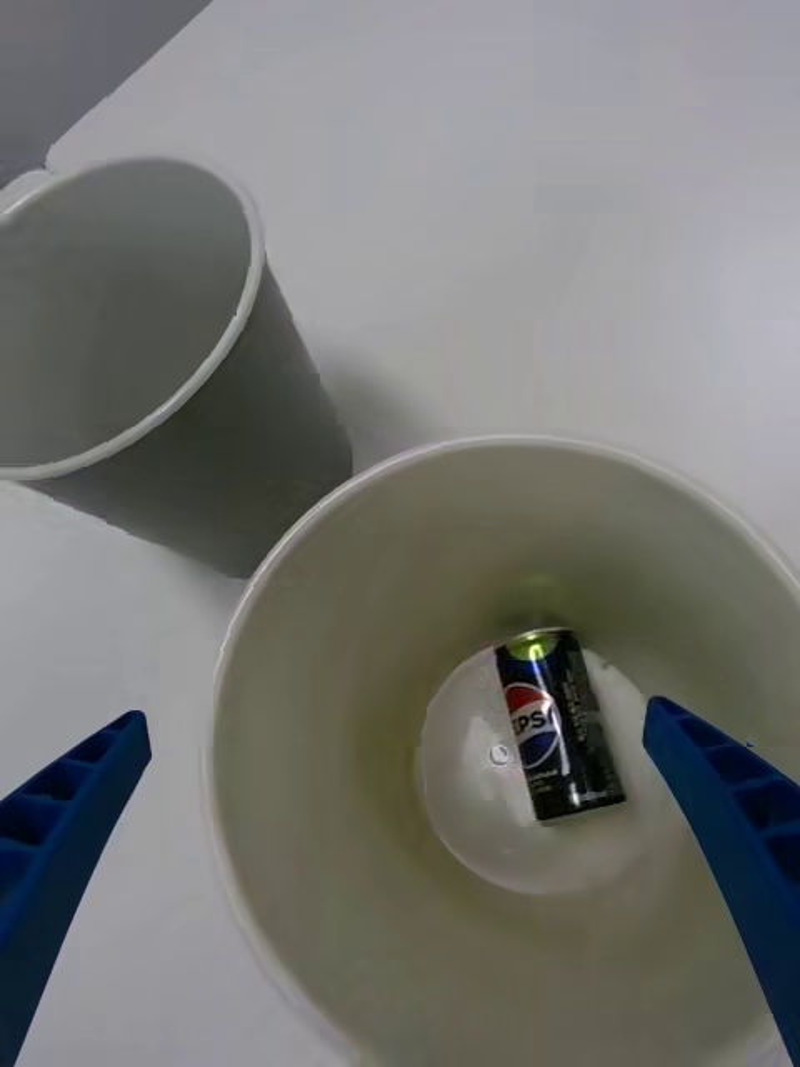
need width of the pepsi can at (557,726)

50 millimeters

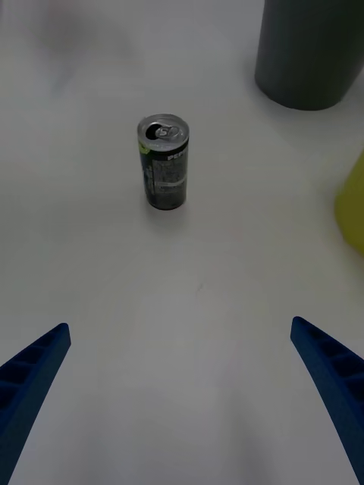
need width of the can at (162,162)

48 millimeters

